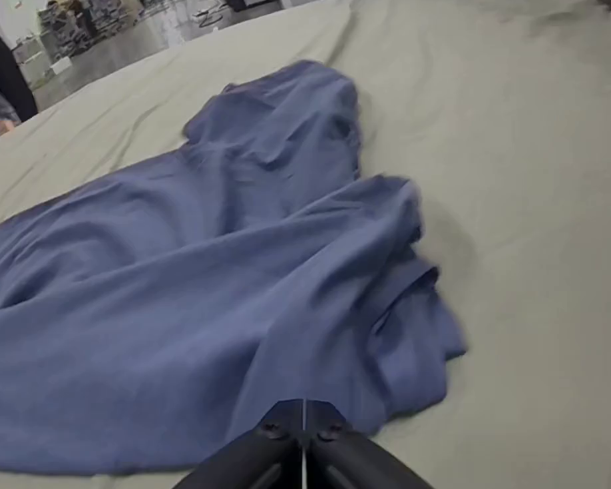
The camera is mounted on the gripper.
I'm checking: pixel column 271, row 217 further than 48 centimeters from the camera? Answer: no
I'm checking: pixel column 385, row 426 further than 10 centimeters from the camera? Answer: yes
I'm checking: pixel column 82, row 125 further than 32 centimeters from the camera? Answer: yes
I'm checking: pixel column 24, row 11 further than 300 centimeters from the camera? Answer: yes
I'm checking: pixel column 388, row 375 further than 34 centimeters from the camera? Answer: no
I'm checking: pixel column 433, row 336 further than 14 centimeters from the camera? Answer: yes
